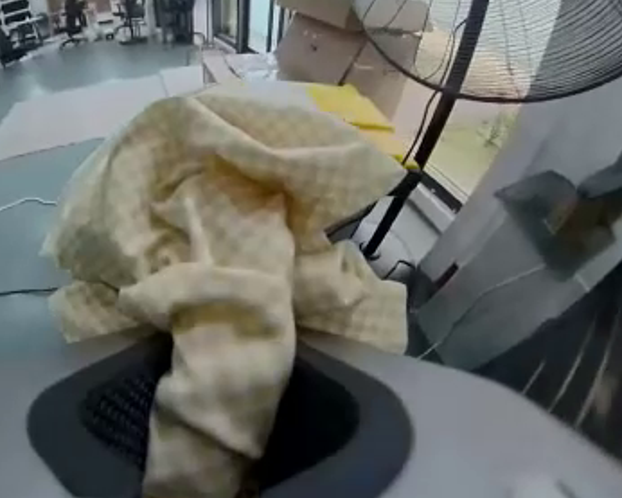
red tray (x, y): Not in view
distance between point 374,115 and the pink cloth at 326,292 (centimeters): Pink cloth not visible
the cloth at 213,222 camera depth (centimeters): 9
